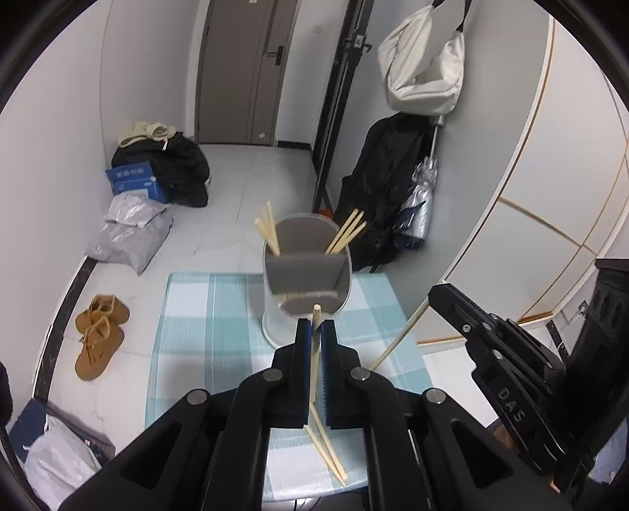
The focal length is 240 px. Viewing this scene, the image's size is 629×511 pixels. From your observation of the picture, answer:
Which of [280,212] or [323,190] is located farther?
[280,212]

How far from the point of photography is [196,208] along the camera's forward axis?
1.29 metres

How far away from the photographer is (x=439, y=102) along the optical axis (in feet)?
1.19

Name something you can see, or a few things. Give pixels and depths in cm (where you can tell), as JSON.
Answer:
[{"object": "table", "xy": [189, 315], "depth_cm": 36.3}, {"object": "utensil holder", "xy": [305, 287], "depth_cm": 32.7}, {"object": "single chopstick", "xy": [313, 354]}]

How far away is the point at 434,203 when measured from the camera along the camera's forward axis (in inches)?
20.58

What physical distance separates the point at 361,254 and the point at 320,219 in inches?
13.46

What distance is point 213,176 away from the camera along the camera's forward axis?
5.304 feet

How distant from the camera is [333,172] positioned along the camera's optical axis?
53.68 inches

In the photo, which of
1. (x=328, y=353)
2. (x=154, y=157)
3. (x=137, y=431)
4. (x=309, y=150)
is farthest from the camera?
(x=309, y=150)

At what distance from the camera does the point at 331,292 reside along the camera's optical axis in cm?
33.9

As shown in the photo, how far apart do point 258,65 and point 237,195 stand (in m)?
1.45

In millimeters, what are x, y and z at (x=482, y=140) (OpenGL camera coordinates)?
(337, 255, -346)

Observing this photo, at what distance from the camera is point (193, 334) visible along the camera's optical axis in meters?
0.34

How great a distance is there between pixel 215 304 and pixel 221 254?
73.9 cm

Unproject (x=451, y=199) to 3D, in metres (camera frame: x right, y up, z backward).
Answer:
(0.307, 0.153, -0.463)

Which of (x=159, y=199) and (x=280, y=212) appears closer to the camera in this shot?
(x=159, y=199)

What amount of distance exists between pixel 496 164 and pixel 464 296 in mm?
361

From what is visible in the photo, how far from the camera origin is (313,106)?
2020 mm
